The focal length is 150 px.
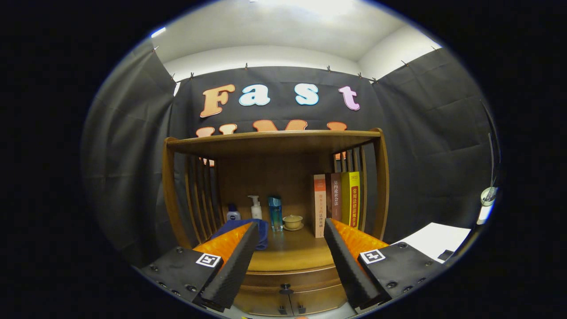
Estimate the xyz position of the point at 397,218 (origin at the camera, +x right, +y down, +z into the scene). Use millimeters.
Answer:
(971, 541, 921)

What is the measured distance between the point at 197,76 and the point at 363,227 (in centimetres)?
177.8

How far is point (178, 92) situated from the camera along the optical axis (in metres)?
0.895

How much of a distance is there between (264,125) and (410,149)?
120.9 centimetres

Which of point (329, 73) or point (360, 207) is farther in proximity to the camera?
point (329, 73)

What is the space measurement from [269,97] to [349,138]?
0.864 m

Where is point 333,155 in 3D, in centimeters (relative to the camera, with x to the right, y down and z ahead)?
(21.7, -5.3, 66.7)

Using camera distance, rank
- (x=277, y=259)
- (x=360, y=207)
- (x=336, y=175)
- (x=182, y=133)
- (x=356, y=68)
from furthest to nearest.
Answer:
(x=356, y=68) > (x=182, y=133) > (x=336, y=175) > (x=360, y=207) > (x=277, y=259)

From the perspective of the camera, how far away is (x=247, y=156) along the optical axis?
0.595 meters

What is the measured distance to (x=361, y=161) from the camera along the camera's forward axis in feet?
1.392

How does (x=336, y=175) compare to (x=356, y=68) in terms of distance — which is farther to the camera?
(x=356, y=68)

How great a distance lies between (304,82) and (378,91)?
34.23 inches

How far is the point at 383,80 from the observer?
1066 mm

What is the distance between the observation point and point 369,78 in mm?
1259

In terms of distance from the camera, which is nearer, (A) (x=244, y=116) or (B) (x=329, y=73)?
(A) (x=244, y=116)

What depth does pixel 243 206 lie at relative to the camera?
2.042 ft

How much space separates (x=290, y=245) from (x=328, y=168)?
1.418 feet

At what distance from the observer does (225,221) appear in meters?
0.596

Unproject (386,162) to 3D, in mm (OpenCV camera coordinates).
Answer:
(255, -8, 310)

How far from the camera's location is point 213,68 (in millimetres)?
1014

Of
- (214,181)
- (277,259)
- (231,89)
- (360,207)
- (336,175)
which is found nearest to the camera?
(277,259)

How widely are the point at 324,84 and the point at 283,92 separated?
1.322ft

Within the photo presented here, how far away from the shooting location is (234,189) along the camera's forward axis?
62.8 cm
